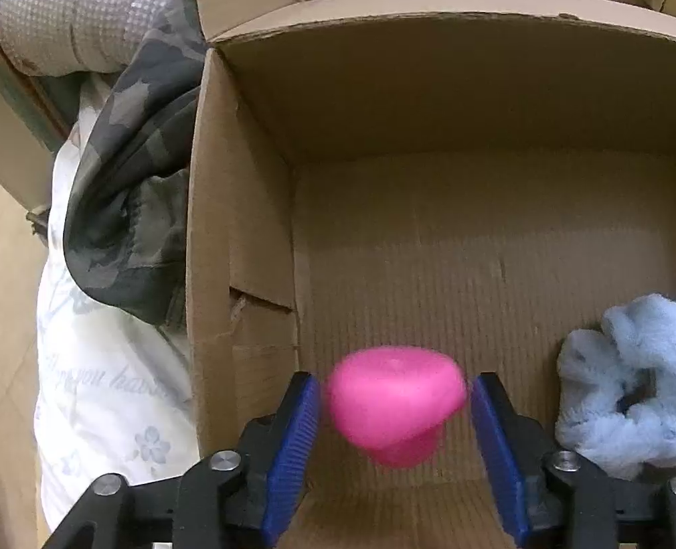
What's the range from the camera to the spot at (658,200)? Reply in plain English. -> About 186 millimetres from the camera.
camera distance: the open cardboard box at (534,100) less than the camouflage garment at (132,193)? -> Yes
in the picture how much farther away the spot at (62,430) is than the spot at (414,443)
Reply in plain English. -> I'd say 108 millimetres.
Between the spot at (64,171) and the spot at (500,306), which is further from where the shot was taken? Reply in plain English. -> The spot at (64,171).
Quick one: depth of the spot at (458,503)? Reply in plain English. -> I'd estimate 157 millimetres.
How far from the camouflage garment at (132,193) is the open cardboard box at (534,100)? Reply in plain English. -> About 220 millimetres apart.
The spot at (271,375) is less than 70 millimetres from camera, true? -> No
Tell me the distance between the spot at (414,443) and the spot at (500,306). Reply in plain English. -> Roughly 107 millimetres in a straight line.
